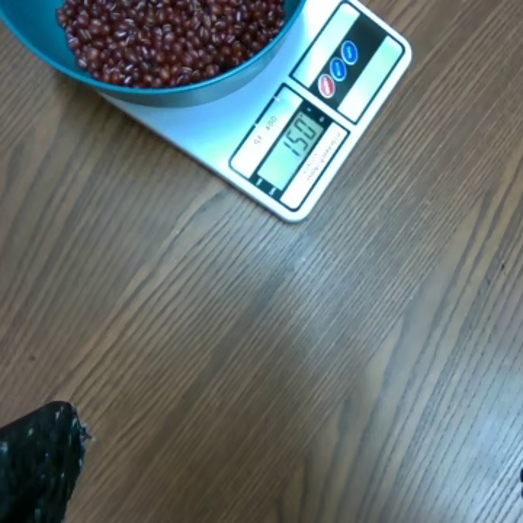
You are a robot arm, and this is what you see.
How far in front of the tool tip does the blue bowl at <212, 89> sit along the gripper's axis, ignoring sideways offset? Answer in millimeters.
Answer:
approximately 196 mm
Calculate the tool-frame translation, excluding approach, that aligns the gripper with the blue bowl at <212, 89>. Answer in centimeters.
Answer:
left 5.3 cm / up 4.5 cm
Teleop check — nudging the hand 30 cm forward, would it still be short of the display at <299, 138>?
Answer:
nope
